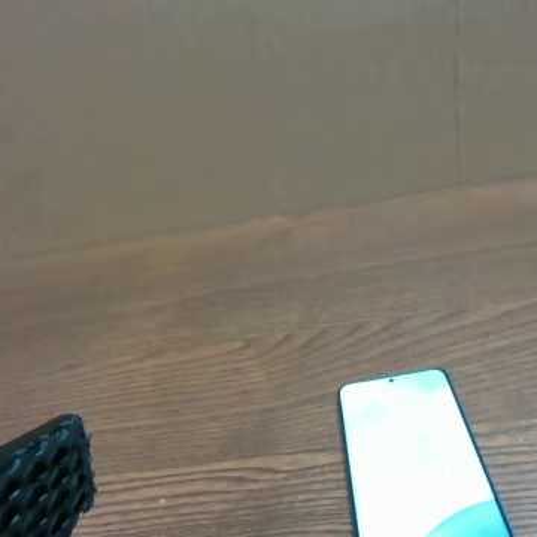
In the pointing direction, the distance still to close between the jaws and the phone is 4.5 inches.
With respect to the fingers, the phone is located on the right.
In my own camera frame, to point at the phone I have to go down.
